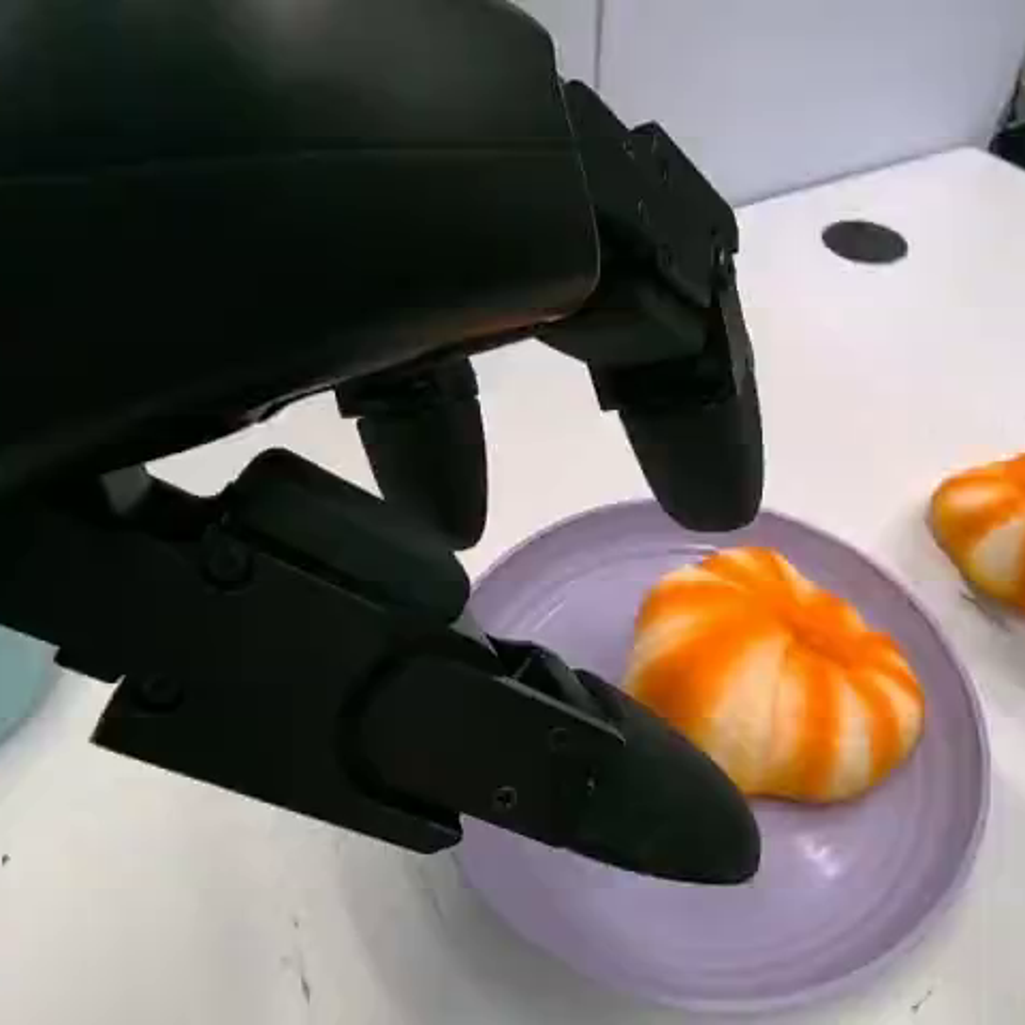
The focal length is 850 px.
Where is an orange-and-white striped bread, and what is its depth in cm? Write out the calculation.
Location: (771, 673)
Edges: (663, 579), (887, 776)
Apparent size = sqrt((887 - 663)^2 + (776 - 579)^2) = 298 px
Actual size ≈ 10.6 cm
Depth = focal length * actual size / apparent size = 850 * 10.6 / 298 = 30.2 cm
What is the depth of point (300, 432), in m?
0.435
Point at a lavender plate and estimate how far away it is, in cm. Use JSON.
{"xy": [771, 919], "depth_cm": 27.4}
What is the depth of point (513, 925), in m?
0.253
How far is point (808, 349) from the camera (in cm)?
49.4
